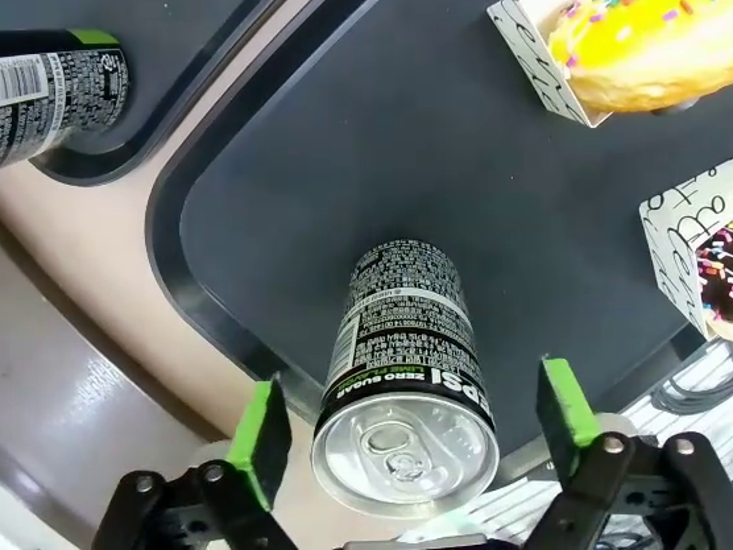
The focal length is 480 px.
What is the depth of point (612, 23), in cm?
11.3
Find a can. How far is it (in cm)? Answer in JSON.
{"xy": [408, 358], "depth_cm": 12.6}
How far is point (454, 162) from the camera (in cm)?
20.5
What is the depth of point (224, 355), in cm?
23.9
